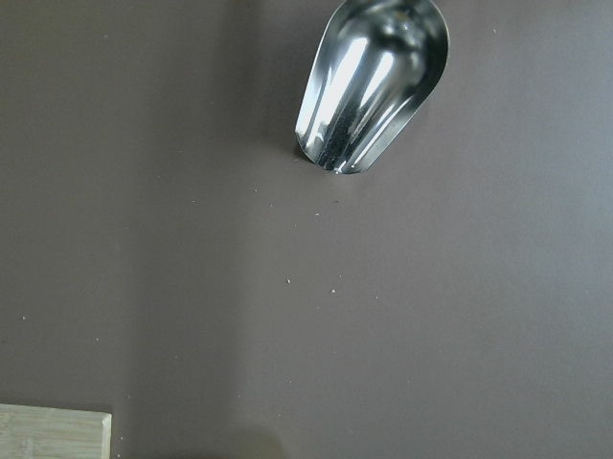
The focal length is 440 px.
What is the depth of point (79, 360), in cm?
38.1
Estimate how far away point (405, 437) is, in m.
0.386
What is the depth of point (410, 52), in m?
0.350
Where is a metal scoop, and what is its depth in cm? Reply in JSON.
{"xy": [381, 53], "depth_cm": 35.3}
